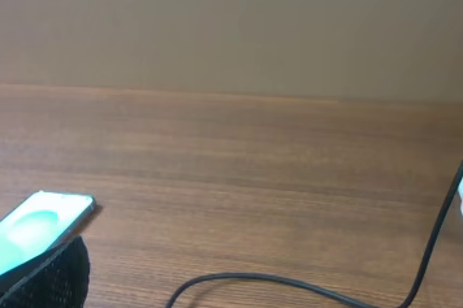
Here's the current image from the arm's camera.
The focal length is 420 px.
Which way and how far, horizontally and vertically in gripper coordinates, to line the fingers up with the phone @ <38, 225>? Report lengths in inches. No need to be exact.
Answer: 9 inches left, 7 inches down
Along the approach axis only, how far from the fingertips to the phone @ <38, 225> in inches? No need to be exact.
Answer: 9 inches
